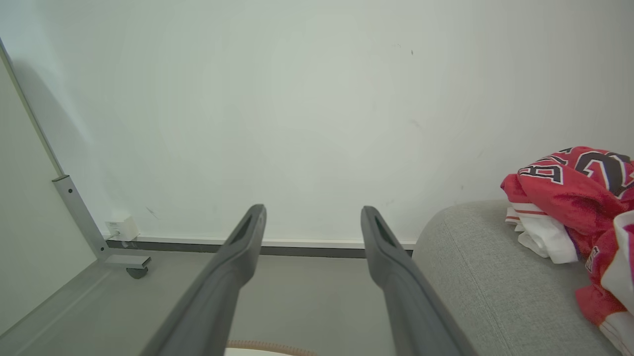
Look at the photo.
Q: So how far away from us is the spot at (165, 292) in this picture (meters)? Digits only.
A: 0.765
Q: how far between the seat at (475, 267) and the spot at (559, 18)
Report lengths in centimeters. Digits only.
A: 54.8
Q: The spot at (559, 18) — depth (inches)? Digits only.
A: 17.7
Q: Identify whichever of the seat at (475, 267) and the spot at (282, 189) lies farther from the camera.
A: spot at (282, 189)
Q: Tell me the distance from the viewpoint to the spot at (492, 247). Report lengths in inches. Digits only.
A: 12.6
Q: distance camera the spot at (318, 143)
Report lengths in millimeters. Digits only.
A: 657
